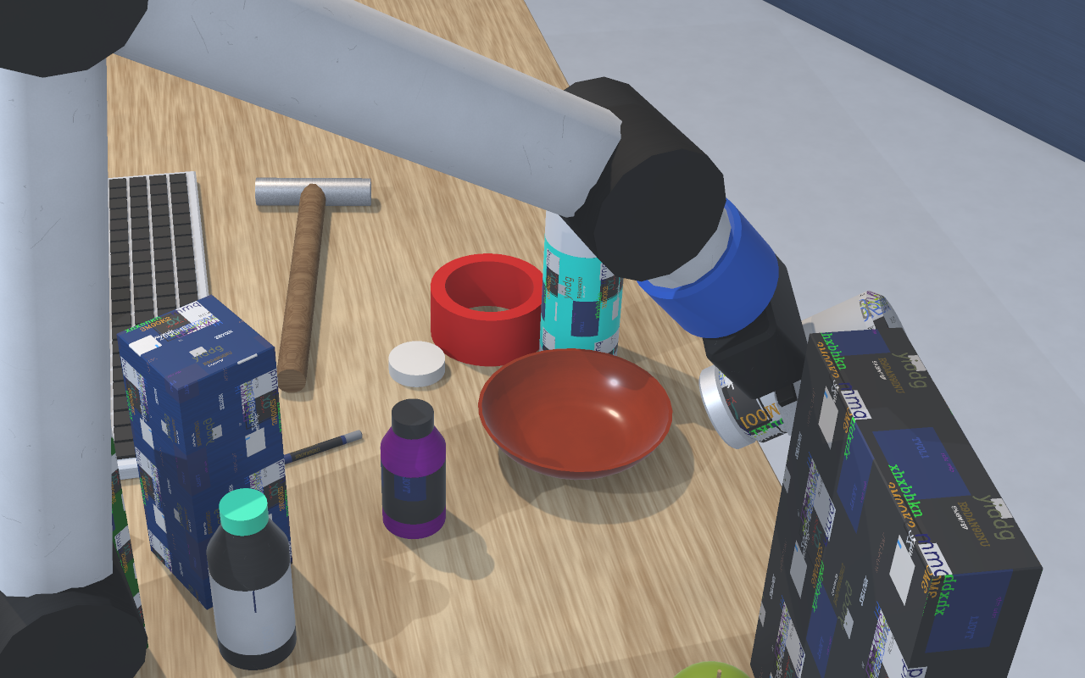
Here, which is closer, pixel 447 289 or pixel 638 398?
pixel 638 398

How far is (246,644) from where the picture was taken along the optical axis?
99.8 cm

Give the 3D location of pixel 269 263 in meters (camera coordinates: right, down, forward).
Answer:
(-0.251, -0.069, 1.398)

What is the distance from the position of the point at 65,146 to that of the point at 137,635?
0.287m

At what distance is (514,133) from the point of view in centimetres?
74.4

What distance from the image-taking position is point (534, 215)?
148.3cm

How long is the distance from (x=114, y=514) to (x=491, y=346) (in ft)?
1.361

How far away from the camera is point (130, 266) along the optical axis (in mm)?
1362

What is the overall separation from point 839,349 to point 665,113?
2367 mm

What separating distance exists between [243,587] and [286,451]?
23.6 cm

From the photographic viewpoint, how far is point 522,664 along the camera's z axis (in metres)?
1.027

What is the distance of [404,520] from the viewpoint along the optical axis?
110.8 cm

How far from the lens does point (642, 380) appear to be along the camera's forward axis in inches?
48.44

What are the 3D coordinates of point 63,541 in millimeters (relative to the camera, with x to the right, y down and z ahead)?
(-241, 102, 765)

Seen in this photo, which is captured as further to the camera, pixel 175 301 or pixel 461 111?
pixel 175 301

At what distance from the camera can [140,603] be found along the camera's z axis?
99.9 cm
